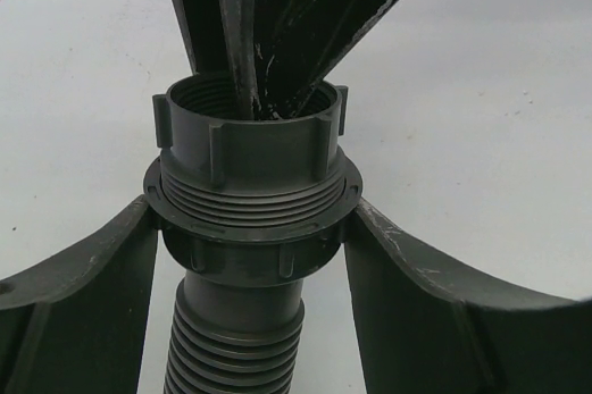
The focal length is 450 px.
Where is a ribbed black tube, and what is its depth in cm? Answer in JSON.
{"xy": [223, 369], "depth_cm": 14.1}
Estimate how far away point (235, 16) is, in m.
0.11
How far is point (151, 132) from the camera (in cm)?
41.6
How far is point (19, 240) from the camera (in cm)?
39.5
